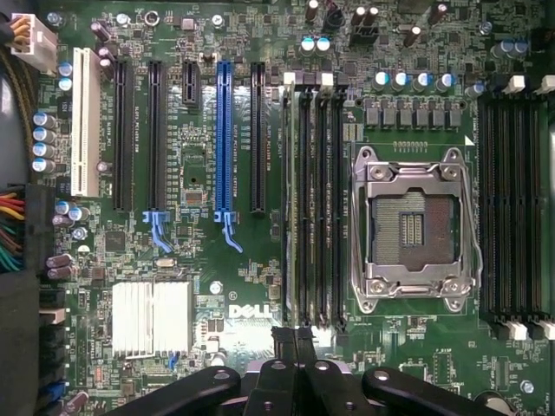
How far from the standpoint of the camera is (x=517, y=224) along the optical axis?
21.3cm

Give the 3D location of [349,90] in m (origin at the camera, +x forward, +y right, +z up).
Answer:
(0.216, 0.046, 0.077)

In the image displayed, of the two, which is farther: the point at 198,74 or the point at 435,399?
the point at 198,74

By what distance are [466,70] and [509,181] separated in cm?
7.7

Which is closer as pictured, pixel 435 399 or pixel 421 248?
pixel 435 399

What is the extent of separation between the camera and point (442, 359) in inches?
8.44

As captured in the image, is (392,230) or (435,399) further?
(392,230)

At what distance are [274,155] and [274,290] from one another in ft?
0.276

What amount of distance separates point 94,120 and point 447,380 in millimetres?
272

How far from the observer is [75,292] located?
20.8 centimetres

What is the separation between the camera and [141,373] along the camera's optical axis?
0.208 meters

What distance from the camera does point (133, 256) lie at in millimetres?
209

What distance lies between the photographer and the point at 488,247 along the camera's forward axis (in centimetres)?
21.4

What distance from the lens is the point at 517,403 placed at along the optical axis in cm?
21.6

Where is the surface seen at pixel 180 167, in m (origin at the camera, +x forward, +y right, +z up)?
(0.211, -0.059, 0.027)

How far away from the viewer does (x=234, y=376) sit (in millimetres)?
92

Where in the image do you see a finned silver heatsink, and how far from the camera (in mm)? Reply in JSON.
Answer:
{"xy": [149, 316], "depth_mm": 201}

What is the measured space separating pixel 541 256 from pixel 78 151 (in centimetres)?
29.2
